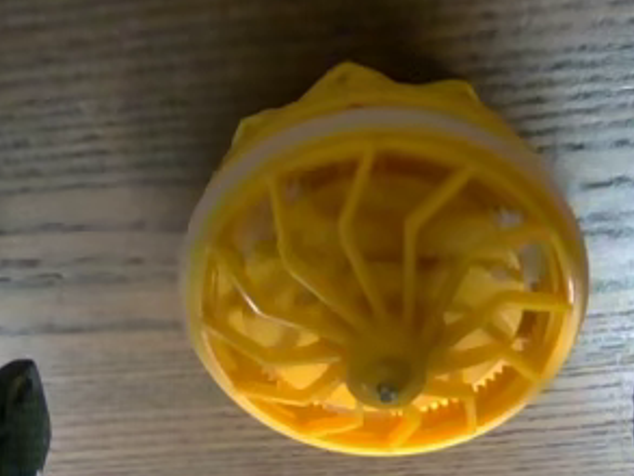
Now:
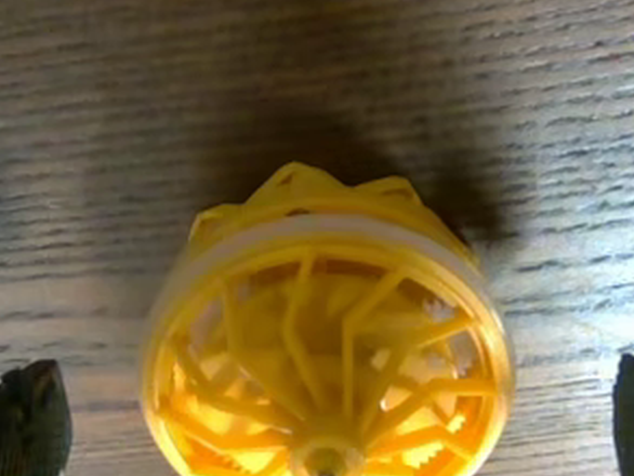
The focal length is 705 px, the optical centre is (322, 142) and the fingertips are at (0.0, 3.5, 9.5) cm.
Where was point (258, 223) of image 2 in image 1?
[312, 118]
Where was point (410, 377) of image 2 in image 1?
[475, 288]
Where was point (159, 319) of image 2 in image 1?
[202, 221]
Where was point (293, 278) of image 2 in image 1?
[349, 177]
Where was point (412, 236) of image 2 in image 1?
[480, 133]
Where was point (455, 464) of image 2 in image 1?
[518, 384]
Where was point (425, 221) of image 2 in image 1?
[492, 121]
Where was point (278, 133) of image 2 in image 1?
[330, 30]
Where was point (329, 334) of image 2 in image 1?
[388, 239]
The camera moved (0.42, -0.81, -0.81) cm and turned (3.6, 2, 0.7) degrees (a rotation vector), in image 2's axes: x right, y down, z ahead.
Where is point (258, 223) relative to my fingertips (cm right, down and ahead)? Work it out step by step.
Same point in image 1: (312, 118)
Lens distortion: small
With the camera's turn undone = (312, 118) rotated by (-3.6, -2, -0.7) degrees = (287, 163)
Shift in y = 163 - 223 = -60 px
Pixels from centre = 163 - 142 = 21 px
Depth = (focal length * move down - pixels from centre * move ahead) / shift = (705 * (-0.81) - 21 * (-0.81)) / (-60) = (-571.05 - (-17.01)) / (-60) = -554.04 / (-60) = 9.2 cm
Right of the camera = (x - centre x) * depth / focal length = (258 - 322) * 9.2 / 705 = -0.8 cm
Down from the camera = (y - centre y) * depth / focal length = (223 - 142) * 9.2 / 705 = 1.1 cm
From the fingertips = (right, down, depth) - fingertips = (-0.8, 1.1, 9.2) - (0.0, 3.5, 9.5) = (-0.8, -2.4, -0.3) cm
Is that point where the fingertips would close? no
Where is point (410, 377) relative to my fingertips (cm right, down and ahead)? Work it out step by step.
Same point in image 1: (475, 288)
Lens distortion: small
With the camera's turn undone = (475, 288) rotated by (-3.6, -2, -0.7) degrees = (454, 332)
Shift in y = 332 - 377 = -45 px
Pixels from centre = 332 - 142 = 190 px
Depth = (focal length * move down - pixels from centre * move ahead) / shift = (705 * (-0.81) - 190 * (-0.81)) / (-45) = (-571.05 - (-153.9)) / (-45) = -417.15 / (-45) = 9.3 cm
Right of the camera = (x - centre x) * depth / focal length = (410 - 322) * 9.3 / 705 = 1.2 cm
Down from the camera = (y - centre y) * depth / focal length = (377 - 142) * 9.3 / 705 = 3.1 cm
From the fingertips = (right, down, depth) - fingertips = (1.2, 3.1, 9.3) - (0.0, 3.5, 9.5) = (1.2, -0.4, -0.2) cm
Is that point where the fingertips would close? yes
